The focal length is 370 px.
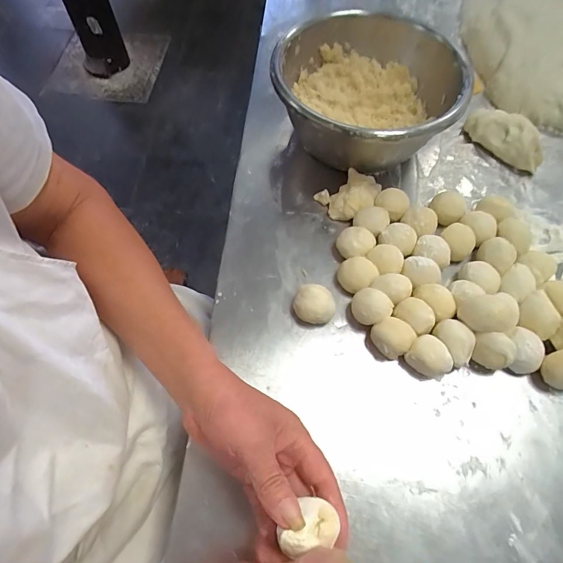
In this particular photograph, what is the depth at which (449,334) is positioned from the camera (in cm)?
38.0

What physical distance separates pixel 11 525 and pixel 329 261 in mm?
366

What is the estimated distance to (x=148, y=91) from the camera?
1921 millimetres

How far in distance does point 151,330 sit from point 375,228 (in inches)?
11.05

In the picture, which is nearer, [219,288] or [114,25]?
[219,288]

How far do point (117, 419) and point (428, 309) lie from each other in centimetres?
31.0

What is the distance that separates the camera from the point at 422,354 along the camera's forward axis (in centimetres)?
36.9

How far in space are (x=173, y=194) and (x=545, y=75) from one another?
1.599 metres

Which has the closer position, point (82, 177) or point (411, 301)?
point (82, 177)

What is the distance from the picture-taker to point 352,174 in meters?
0.497

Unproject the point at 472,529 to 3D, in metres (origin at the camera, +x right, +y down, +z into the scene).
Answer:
(0.170, 0.221, 0.332)

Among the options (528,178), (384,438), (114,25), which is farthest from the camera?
(114,25)

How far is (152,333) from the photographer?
32.3 centimetres

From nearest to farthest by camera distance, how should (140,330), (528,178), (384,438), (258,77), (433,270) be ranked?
1. (140,330)
2. (384,438)
3. (433,270)
4. (528,178)
5. (258,77)

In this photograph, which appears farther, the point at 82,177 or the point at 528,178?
the point at 528,178

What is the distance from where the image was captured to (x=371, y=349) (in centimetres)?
41.1

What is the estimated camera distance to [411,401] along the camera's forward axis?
1.267 ft

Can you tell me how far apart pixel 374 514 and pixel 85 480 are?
25.3 centimetres

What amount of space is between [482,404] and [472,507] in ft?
0.317

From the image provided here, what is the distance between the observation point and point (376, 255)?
0.434m

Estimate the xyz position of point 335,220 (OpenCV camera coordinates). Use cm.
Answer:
(7.0, -7.9, 49.1)

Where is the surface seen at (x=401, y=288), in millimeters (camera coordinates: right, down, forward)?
(127, 7, 396)

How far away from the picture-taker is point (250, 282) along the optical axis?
0.446 m
